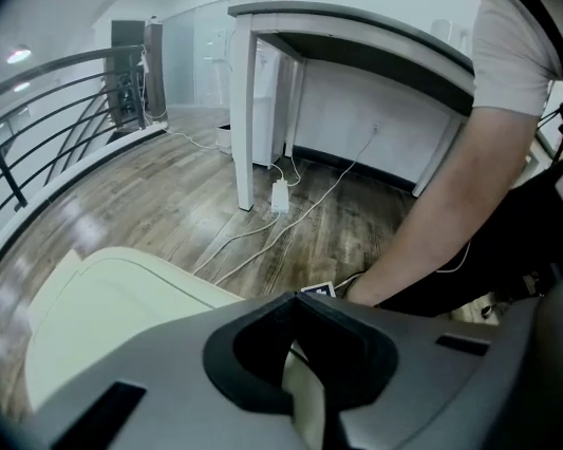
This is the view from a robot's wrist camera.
distance from pixel (x=161, y=248) to pixel (x=271, y=281) (mm)	455
distance from pixel (x=242, y=180) to pixel (x=176, y=138) (mm)	1381
distance from pixel (x=268, y=92) to pixel (x=218, y=216) (mm)	713
depth to pixel (x=435, y=155) (mm)	826
farthest of pixel (x=242, y=180) and pixel (x=271, y=281)	pixel (x=242, y=180)
range to pixel (x=161, y=248) (mm)	559
